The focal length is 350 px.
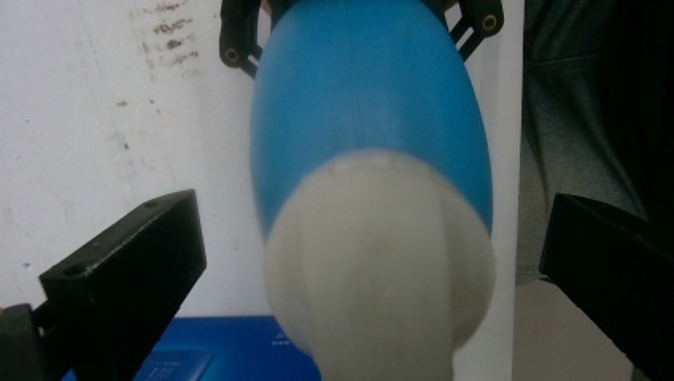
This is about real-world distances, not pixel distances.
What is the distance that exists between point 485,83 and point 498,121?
28 millimetres

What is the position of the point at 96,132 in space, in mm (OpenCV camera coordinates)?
(-185, -45, 262)

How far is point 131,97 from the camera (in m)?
0.254

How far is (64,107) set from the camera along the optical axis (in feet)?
0.849

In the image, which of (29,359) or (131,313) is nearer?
(29,359)

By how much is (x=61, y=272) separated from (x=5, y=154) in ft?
0.956

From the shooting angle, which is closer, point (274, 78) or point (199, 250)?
point (274, 78)

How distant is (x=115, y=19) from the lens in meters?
0.241

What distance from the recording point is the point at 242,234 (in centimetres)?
27.7

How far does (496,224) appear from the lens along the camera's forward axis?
264mm

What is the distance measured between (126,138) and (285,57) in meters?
0.247

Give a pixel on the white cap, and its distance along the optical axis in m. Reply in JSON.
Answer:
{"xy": [382, 278], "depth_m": 0.049}

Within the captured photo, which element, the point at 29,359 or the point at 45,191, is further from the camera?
the point at 45,191

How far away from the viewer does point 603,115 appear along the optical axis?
0.313 metres

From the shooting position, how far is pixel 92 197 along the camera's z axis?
27.6 centimetres

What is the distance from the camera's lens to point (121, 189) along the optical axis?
0.897 feet

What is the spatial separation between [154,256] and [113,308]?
0.017 m

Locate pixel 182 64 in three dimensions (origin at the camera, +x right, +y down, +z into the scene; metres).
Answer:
(-0.111, -0.091, 0.246)
